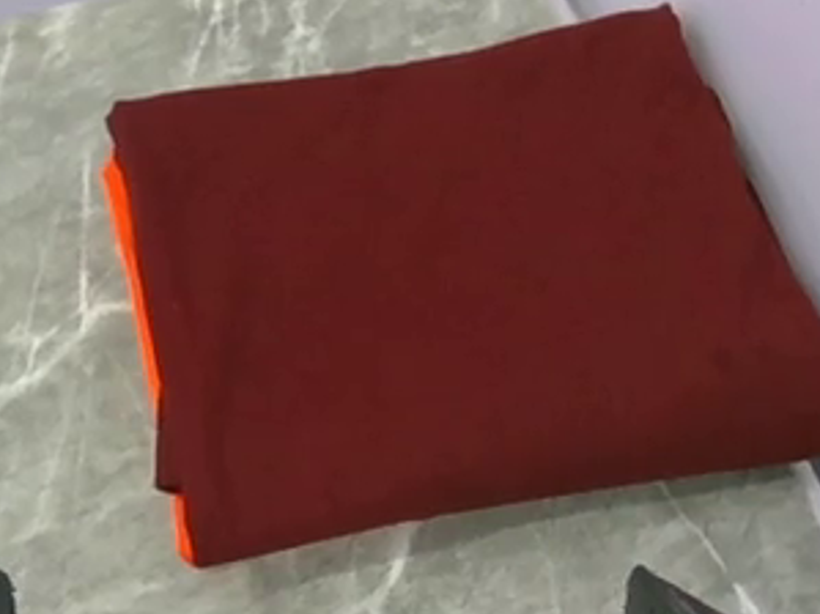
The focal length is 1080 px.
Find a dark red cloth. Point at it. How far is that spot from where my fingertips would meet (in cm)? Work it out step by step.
Where the fingertips would meet: pixel (311, 602), depth: about 14.9 cm
Dark red cloth: pixel (467, 280), depth: about 41.7 cm
Forward = object depth - fingertip depth = 41.7 - 14.9 = 26.8 cm
Right of the fingertips: about 5.0 cm
Down from the fingertips: about -9.1 cm
Straight-line distance = sqrt(forward^2 + right^2 + down^2) = sqrt(26.8^2 + 5.0^2 + (-9.1)^2) = 28.7 cm
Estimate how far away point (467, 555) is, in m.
0.414
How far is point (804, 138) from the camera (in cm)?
40.9
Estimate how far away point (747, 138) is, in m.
0.449
